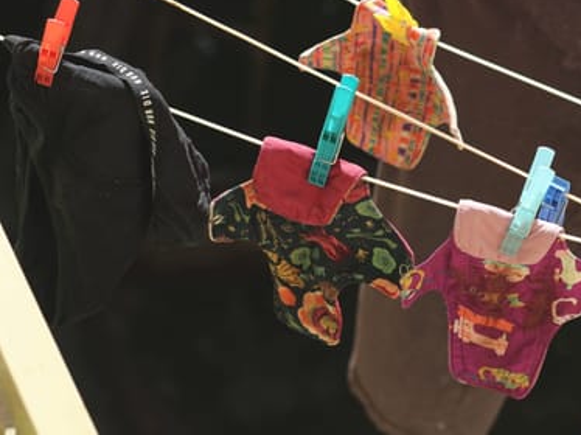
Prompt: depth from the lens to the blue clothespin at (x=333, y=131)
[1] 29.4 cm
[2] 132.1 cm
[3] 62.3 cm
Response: 2

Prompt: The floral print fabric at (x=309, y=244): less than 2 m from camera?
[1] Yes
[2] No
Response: 1

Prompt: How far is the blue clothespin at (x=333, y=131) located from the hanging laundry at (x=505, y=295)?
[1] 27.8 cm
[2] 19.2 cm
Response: 2

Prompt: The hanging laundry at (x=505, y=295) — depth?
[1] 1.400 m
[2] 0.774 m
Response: 1

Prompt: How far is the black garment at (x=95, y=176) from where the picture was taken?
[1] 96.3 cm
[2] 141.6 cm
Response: 2

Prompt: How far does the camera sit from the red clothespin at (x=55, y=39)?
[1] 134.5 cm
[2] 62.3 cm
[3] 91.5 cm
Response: 1

